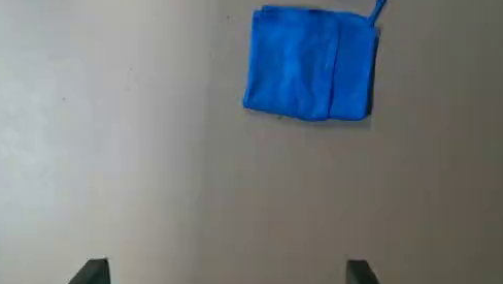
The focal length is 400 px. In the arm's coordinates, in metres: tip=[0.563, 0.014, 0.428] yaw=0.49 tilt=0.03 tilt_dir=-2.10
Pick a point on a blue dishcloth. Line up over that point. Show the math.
Blue dishcloth: pixel (311, 57)
Where the gripper would land: (256, 122)
Offset right in the picture ~ 0.078 m
Offset up in the picture ~ 0.092 m
Picture right, in the arm's axes = (cos(yaw), sin(yaw)) = (cos(0.49), sin(0.49)) = (0.882, 0.471)
Picture up, in the arm's axes = (-sin(yaw), cos(yaw)) = (-0.471, 0.882)
Move = offset right * picture right + offset up * picture up = 0.078 * (0.882, 0.471) + 0.092 * (-0.471, 0.882) = (0.025, 0.118) m
New position = tip + move = (0.563, 0.014) + (0.025, 0.118) = (0.588, 0.132) m
Distance to move = sqrt(0.025**2 + 0.118**2) = 0.121 m
Already lined up (within 0.02 m)? 0.121 >= 0.02, so no
